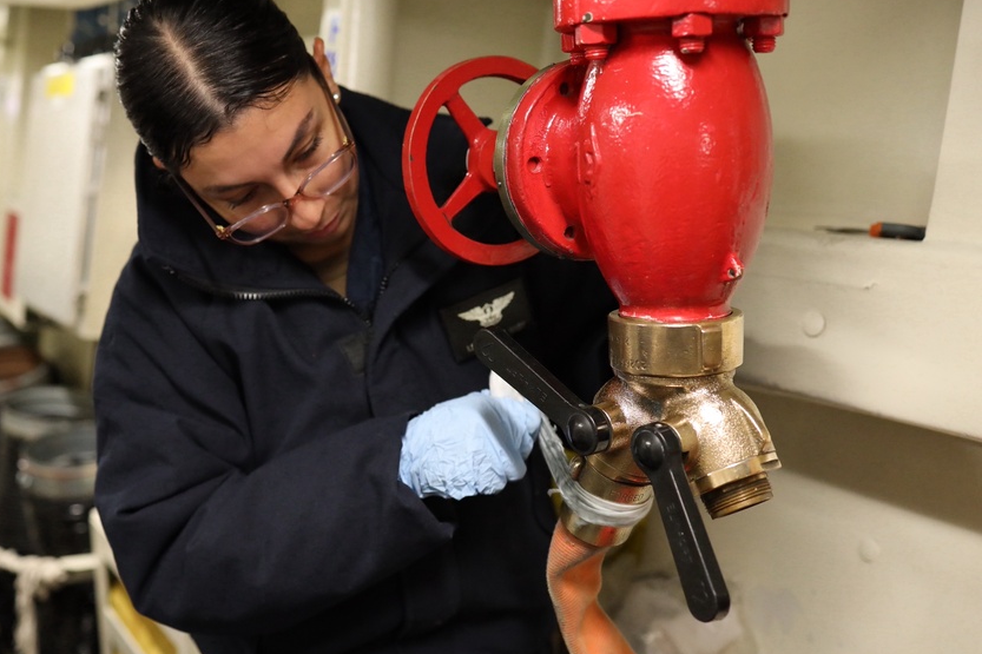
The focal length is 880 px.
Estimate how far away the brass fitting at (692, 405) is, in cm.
67.6
